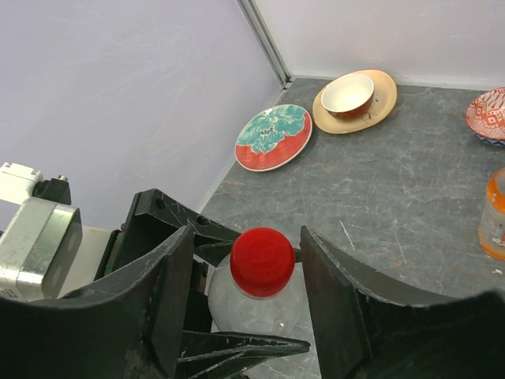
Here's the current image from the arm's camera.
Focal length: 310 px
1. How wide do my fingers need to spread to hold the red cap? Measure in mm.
~30 mm
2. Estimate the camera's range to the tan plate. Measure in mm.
~697 mm
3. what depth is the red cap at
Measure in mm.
~145 mm
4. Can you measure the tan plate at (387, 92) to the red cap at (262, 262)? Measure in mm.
~680 mm
